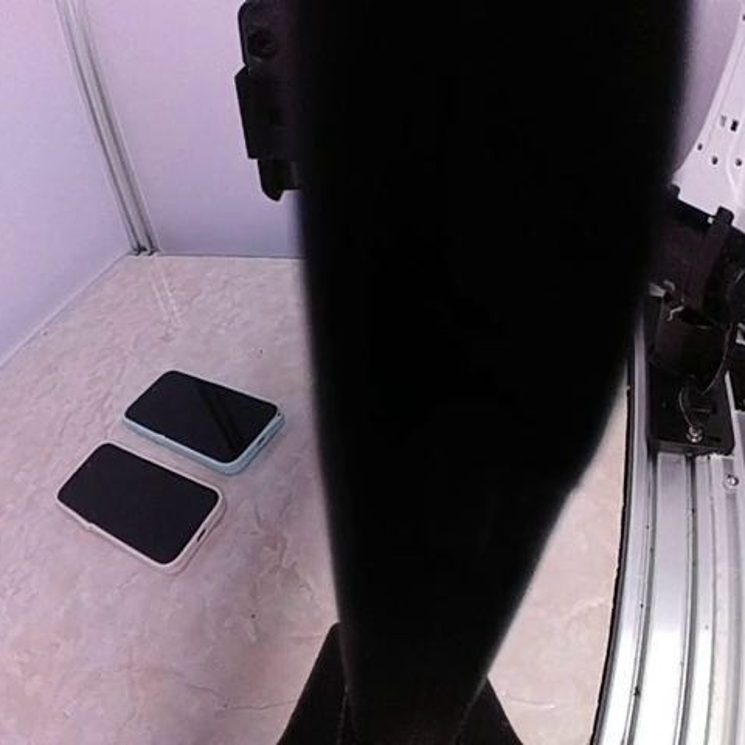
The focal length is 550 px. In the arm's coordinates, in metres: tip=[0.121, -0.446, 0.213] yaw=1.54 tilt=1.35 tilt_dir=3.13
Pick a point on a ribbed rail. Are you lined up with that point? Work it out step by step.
Ribbed rail: pixel (697, 590)
Spot straight below the gripper: below the image
Gap right in the image ≈ 0.167 m
Gap up in the image ≈ 0.092 m
Image right, in the arm's axes = (cos(yaw), sin(yaw)) = (cos(1.54), sin(1.54)) = (0.031, 1.000)
Image up, in the arm's axes = (-sin(yaw), cos(yaw)) = (-1.000, 0.031)
Move = gap right · image right + gap up · image up = 0.167 · (0.031, 1.000) + 0.092 · (-1.000, 0.031) = (-0.087, 0.170) m
Target = tip + move = (0.121, -0.446) + (-0.087, 0.170) = (0.034, -0.276) m
Length of the move = √((-0.087)² + 0.170²) = 0.191 m
Lined up (within 0.02 m)? 0.191 ≥ 0.02, so no
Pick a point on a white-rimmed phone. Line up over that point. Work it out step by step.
White-rimmed phone: pixel (140, 503)
Spot straight below the gripper: below the image
Gap right in the image ≈ -0.210 m
Gap up in the image ≈ 0.197 m
Image right, in the arm's axes = (cos(yaw), sin(yaw)) = (cos(1.54), sin(1.54)) = (0.031, 1.000)
Image up, in the arm's axes = (-sin(yaw), cos(yaw)) = (-1.000, 0.031)
Move = gap right · image right + gap up · image up = -0.210 · (0.031, 1.000) + 0.197 · (-1.000, 0.031) = (-0.204, -0.204) m
Target = tip + move = (0.121, -0.446) + (-0.204, -0.204) = (-0.083, -0.650) m
Length of the move = √((-0.204)² + (-0.204)²) = 0.288 m
Lined up before the move (within 0.02 m)? 0.288 ≥ 0.02, so no
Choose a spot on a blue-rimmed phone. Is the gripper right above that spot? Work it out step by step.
Blue-rimmed phone: pixel (202, 421)
Spot straight below the gripper: below the image
Gap right in the image ≈ -0.176 m
Gap up in the image ≈ 0.282 m
Image right, in the arm's axes = (cos(yaw), sin(yaw)) = (cos(1.54), sin(1.54)) = (0.031, 1.000)
Image up, in the arm's axes = (-sin(yaw), cos(yaw)) = (-1.000, 0.031)
Move = gap right · image right + gap up · image up = -0.176 · (0.031, 1.000) + 0.282 · (-1.000, 0.031) = (-0.287, -0.167) m
Target = tip + move = (0.121, -0.446) + (-0.287, -0.167) = (-0.166, -0.613) m
Length of the move = √((-0.287)² + (-0.167)²) = 0.332 m
Lined up (within 0.02 m)? 0.332 ≥ 0.02, so no
